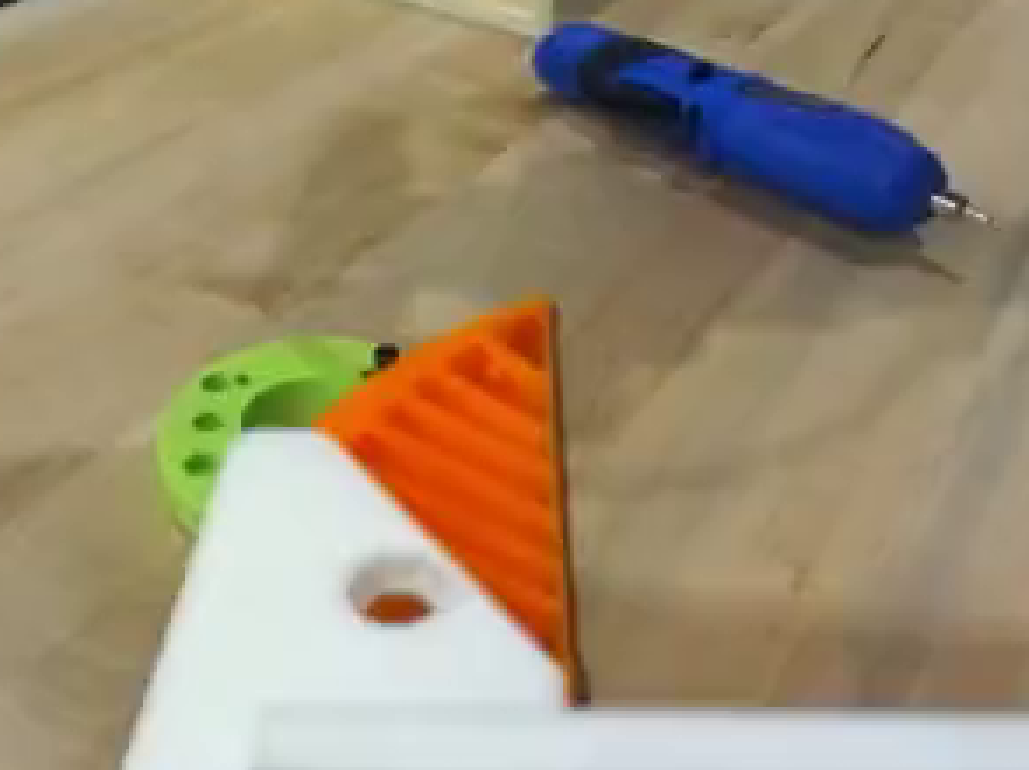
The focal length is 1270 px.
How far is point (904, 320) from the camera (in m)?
0.48
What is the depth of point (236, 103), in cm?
61.2
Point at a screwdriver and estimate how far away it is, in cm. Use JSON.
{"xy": [792, 141], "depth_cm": 52.2}
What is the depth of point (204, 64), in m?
0.65
